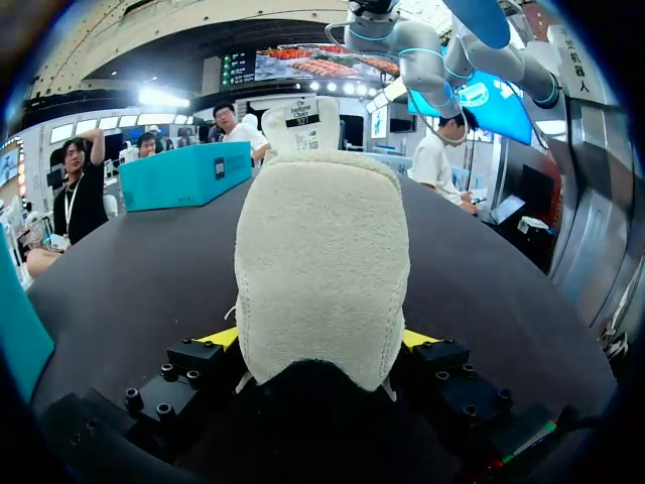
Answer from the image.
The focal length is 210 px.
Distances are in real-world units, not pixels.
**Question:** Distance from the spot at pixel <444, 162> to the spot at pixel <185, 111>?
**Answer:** roughly 266.4 inches

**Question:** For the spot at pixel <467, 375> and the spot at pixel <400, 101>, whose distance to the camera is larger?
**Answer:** the spot at pixel <400, 101>

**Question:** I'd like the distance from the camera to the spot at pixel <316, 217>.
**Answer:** roughly 2.4 inches

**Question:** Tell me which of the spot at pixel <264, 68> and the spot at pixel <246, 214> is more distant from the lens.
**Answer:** the spot at pixel <264, 68>

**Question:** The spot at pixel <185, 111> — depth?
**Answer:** roughly 173.4 inches

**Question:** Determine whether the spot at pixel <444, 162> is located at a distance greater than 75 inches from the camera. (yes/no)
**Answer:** no

